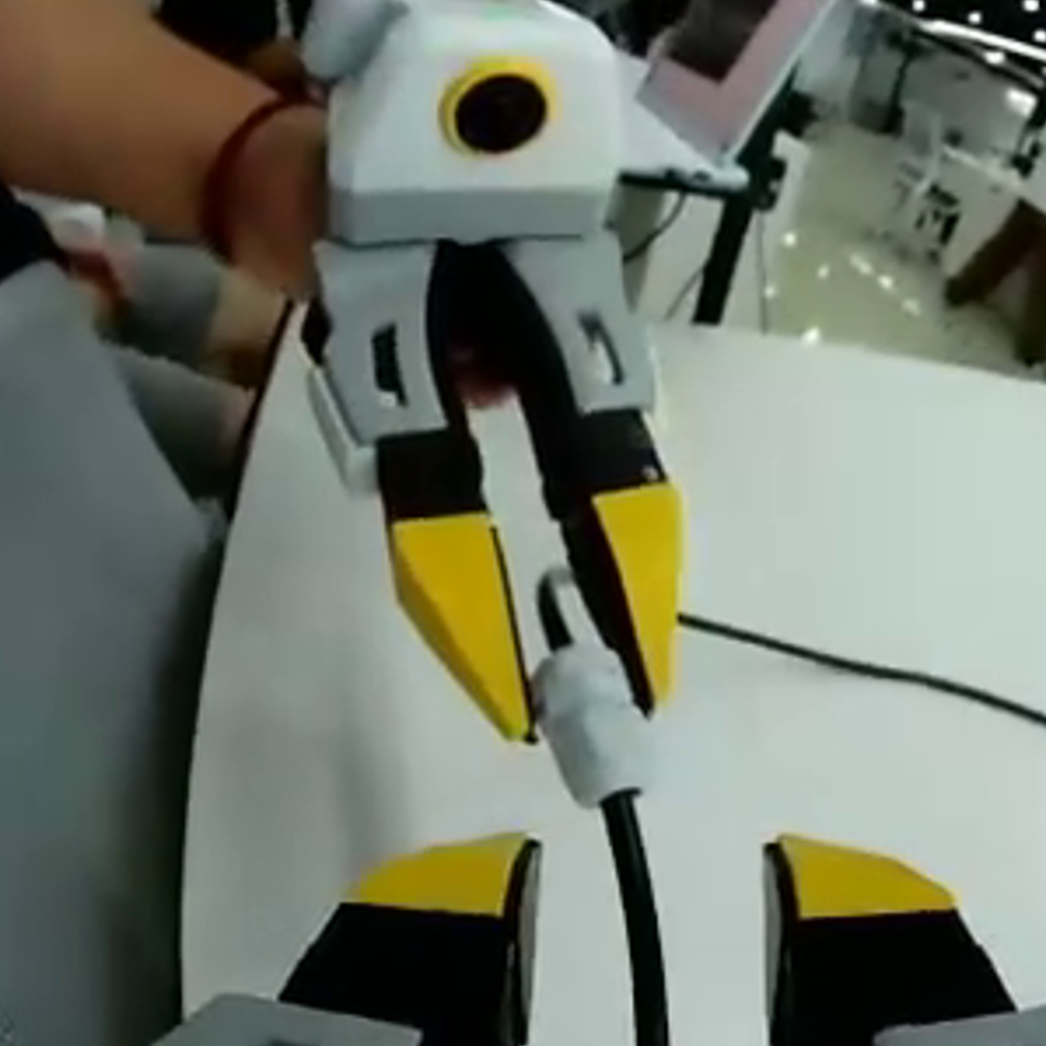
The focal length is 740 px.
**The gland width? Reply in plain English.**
0.018 meters wide.

